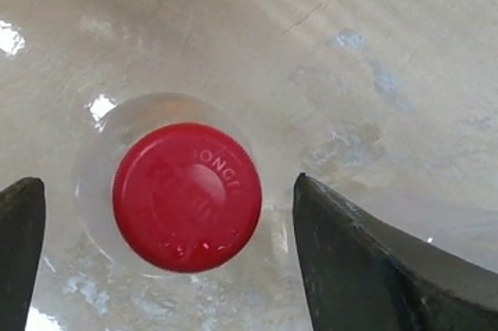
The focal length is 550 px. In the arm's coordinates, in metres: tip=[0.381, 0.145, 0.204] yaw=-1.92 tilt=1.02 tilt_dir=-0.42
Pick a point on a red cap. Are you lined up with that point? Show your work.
Red cap: at (186, 195)
Going straight down, the gripper lands at: (166, 188)
Error right in the picture ≈ 0.001 m
Error up in the picture ≈ -0.002 m
Picture right, in the arm's axes = (cos(yaw), sin(yaw)) = (cos(-1.92), sin(-1.92)) = (-0.342, -0.940)
Picture up, in the arm's axes = (-sin(yaw), cos(yaw)) = (0.940, -0.342)
Move = error right · picture right + error up · picture up = 0.001 · (-0.342, -0.940) + (-0.002) · (0.940, -0.342) = (-0.002, 0.000) m
New position = tip + move = (0.381, 0.145) + (-0.002, 0.000) = (0.379, 0.145) m
Length of the move = √((-0.002)² + 0.000²) = 0.002 m
Lined up (within 0.02 m)? 0.002 < 0.02, so yes
